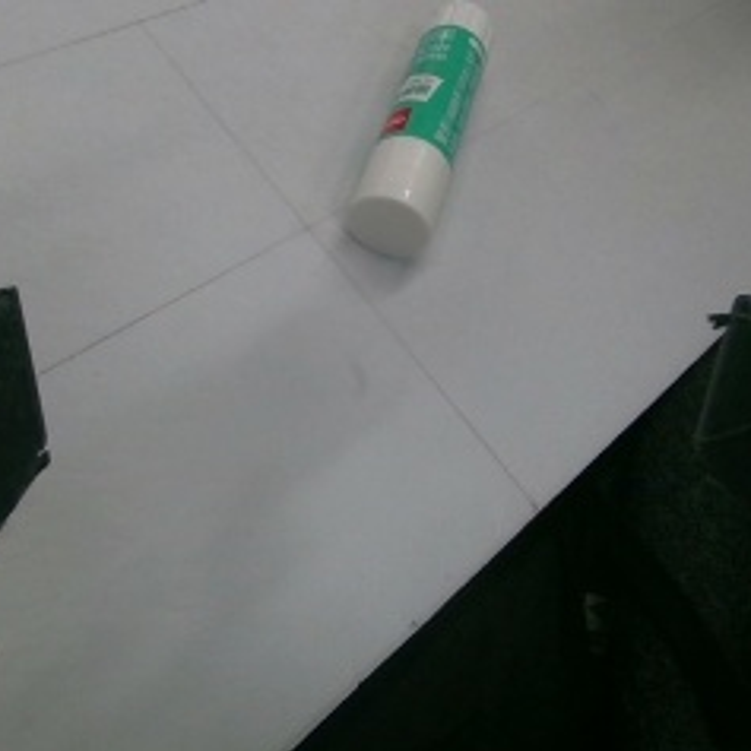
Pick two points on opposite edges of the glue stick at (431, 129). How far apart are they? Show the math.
True size ≈ 2.2 cm
Edges: (391, 113), (458, 141)
Size in pixels = √((458 − 391)² + (141 − 113)²) = 73 px
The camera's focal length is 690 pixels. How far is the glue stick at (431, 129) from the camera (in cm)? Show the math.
Depth = focal length × true size ÷ size in pixels = 690 × 2.2 ÷ 73 = 20.8 cm
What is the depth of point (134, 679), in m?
0.151
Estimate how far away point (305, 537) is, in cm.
17.4
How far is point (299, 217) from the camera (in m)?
0.211
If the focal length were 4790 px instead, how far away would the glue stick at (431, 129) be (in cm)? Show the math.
Depth = focal length × true size ÷ size in pixels = 4790 × 2.2 ÷ 73 = 144.4 cm
